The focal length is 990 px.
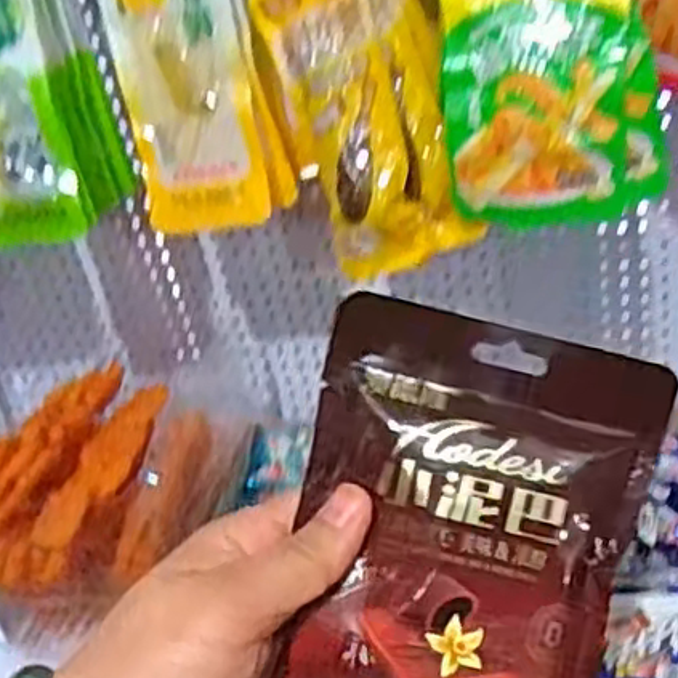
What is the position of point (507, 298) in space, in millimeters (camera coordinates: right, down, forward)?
(138, -33, 808)

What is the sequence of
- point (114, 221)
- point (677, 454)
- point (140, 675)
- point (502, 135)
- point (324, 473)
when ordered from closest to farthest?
point (140, 675)
point (324, 473)
point (502, 135)
point (677, 454)
point (114, 221)

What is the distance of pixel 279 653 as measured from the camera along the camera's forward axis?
1.072 ft

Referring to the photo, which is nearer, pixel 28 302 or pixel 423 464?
pixel 423 464

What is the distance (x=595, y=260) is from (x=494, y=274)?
0.268 ft

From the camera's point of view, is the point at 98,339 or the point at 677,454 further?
the point at 98,339

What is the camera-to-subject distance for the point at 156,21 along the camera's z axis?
2.087 feet

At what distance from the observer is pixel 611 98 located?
1.720 ft

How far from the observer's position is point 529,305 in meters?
0.804

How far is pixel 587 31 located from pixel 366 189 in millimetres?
145

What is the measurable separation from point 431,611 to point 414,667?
0.020 metres

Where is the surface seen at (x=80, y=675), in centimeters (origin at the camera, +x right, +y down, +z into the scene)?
(-7.6, 10.0, 29.6)

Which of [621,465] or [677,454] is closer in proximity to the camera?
[621,465]

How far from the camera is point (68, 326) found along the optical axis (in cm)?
90.5

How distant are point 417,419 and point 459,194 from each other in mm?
268

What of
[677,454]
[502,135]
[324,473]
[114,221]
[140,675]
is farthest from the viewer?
[114,221]

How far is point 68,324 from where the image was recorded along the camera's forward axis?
2.969 ft

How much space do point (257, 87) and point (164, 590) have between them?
0.410 meters

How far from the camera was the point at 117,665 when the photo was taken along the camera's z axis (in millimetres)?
293

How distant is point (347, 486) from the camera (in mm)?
323

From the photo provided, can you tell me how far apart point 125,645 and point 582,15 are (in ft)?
1.267

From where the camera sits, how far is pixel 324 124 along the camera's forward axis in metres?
0.574

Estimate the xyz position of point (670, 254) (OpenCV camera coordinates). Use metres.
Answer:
(0.256, -0.066, 0.752)
